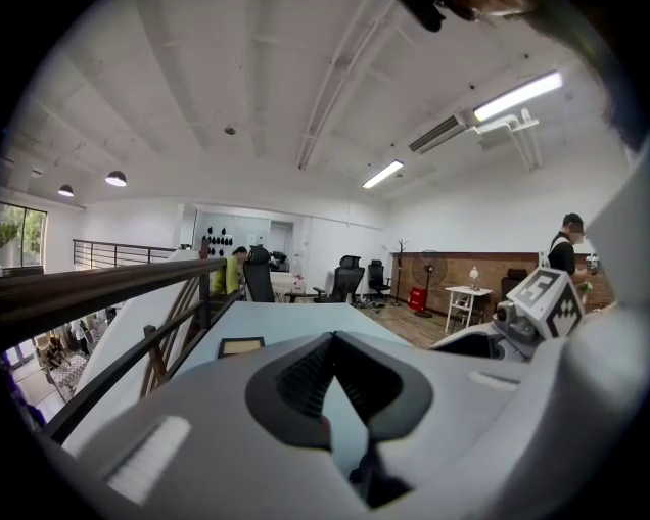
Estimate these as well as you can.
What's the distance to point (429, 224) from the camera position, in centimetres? 317.9 centimetres
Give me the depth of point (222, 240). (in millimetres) 4407 millimetres
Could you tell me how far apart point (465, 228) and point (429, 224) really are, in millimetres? 888 millimetres
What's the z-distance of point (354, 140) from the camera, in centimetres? 252.0 centimetres
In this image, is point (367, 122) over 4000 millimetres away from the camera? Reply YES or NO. NO
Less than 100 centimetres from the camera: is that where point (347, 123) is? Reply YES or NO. NO
